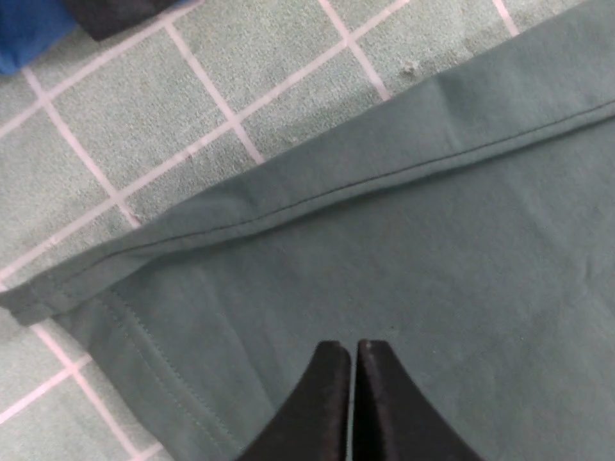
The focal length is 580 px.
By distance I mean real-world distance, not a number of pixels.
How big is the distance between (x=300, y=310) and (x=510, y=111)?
0.312 ft

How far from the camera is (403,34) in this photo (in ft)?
0.627

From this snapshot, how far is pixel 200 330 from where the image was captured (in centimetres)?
19.7

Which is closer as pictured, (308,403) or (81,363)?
(308,403)

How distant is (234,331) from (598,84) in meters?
0.144

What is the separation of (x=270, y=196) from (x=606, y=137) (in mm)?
112

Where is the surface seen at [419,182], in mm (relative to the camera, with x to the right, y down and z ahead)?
(37, -16, 187)

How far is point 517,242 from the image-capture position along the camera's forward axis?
0.619 ft

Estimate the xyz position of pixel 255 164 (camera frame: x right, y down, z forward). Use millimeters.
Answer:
(-17, -22, 196)

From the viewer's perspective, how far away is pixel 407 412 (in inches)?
3.36

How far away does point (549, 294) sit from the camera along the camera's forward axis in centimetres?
19.1

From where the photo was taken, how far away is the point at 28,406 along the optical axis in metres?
0.205

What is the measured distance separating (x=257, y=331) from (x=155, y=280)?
39 mm

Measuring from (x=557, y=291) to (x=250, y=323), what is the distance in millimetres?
104

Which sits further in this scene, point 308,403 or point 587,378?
point 587,378

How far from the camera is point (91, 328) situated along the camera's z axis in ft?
0.663

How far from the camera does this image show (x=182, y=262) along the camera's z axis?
0.638 ft

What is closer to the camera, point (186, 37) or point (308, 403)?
point (308, 403)

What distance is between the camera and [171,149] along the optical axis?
0.652 ft

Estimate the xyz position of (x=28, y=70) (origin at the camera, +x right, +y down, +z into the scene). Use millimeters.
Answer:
(-92, -53, 198)

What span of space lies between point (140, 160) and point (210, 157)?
0.076 feet
